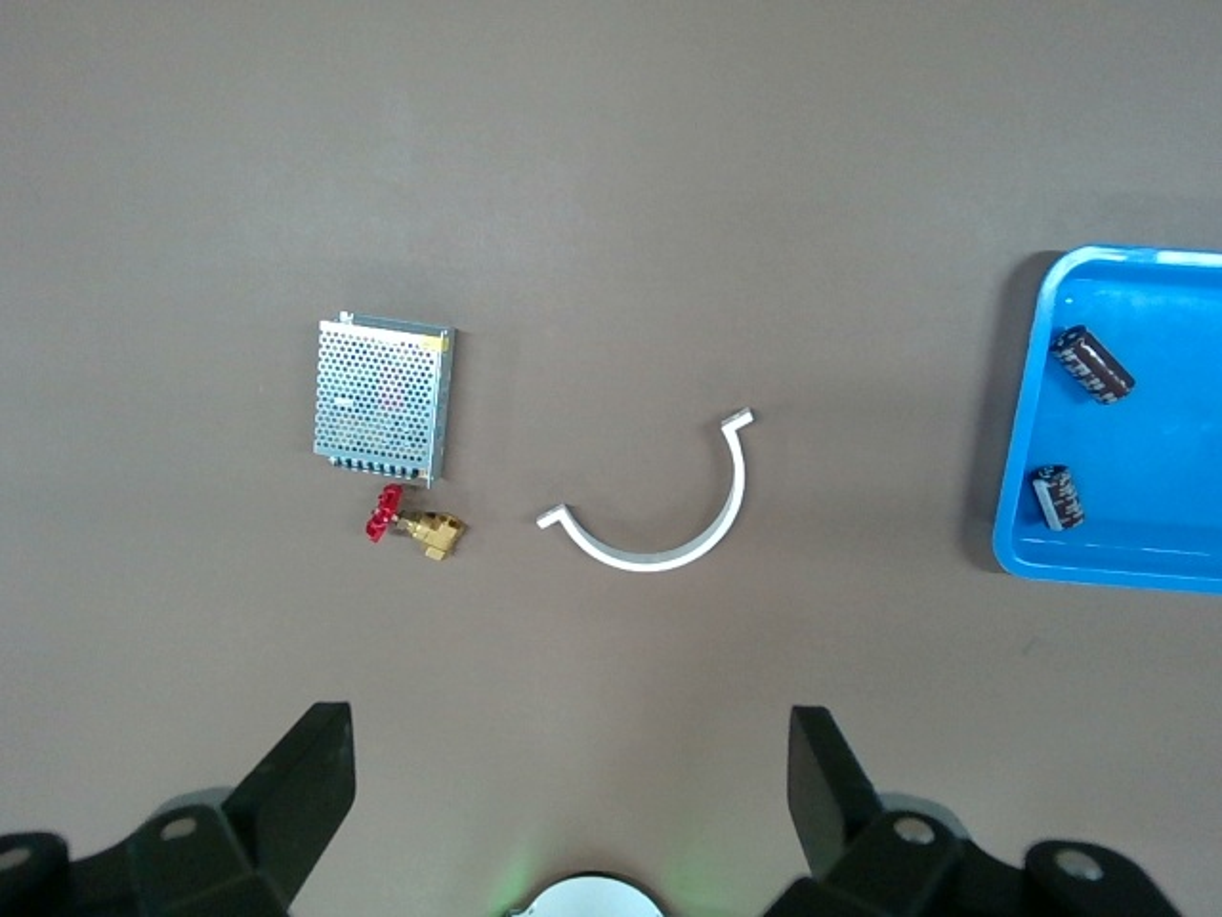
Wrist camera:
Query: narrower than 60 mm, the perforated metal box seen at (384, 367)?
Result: nope
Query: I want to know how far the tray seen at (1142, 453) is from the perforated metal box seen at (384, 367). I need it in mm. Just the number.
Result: 619
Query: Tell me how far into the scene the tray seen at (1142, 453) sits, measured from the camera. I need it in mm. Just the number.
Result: 601
